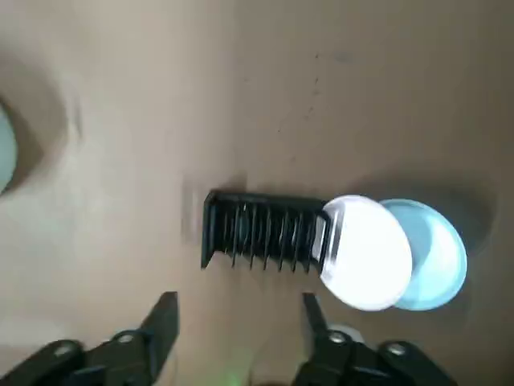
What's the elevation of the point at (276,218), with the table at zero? About 36 millimetres.
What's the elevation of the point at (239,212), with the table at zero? About 35 millimetres.
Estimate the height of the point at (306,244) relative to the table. About 39 millimetres.
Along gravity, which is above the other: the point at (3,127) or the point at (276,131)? The point at (3,127).
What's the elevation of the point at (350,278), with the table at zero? About 51 millimetres.
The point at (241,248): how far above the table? About 34 millimetres.
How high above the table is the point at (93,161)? About 0 millimetres.
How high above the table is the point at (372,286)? About 89 millimetres.
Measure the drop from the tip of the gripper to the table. About 411 millimetres.
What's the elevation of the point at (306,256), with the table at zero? About 41 millimetres.
